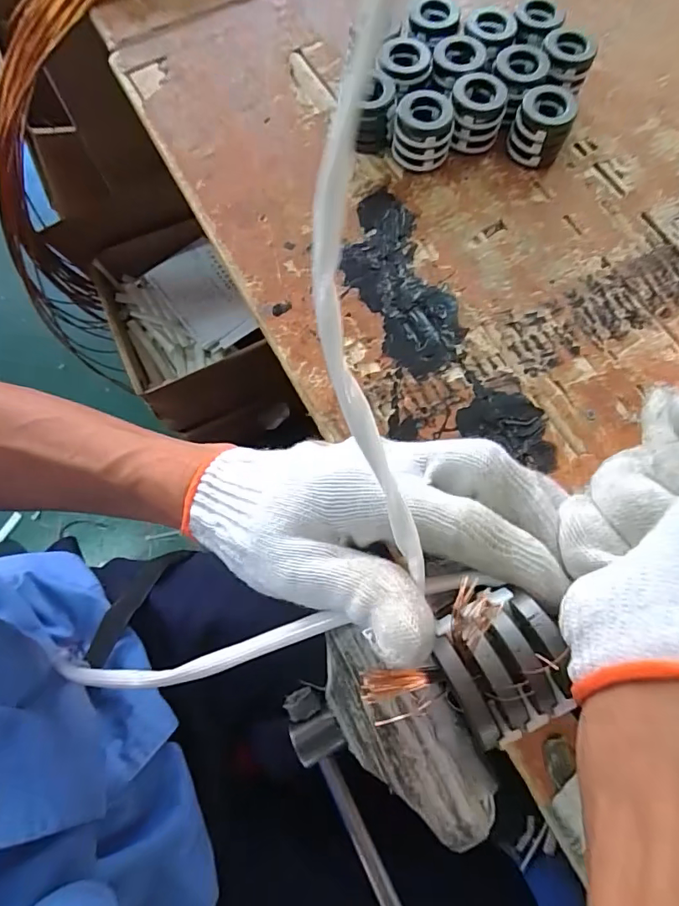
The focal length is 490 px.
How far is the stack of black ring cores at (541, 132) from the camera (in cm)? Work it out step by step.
Edge pixels: (560, 86), (520, 166)
Physical span: about 7.7 cm
Span in pixels = sqrt((560 - 520)^2 + (166 - 86)^2) = 89 px
Distance from the camera = focal length * physical span / span in pixels = 490 * 7.7 / 89 = 42.4 cm
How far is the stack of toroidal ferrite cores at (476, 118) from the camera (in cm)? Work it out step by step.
Edge pixels: (478, 72), (478, 154)
Physical span: about 7.3 cm
Span in pixels = 154 - 72 = 82 px
Distance from the camera = focal length * physical span / span in pixels = 490 * 7.3 / 82 = 43.6 cm
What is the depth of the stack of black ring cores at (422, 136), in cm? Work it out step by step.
Edge pixels: (422, 89), (422, 173)
Physical span: about 7.2 cm
Span in pixels = 173 - 89 = 84 px
Distance from the camera = focal length * physical span / span in pixels = 490 * 7.2 / 84 = 42.0 cm
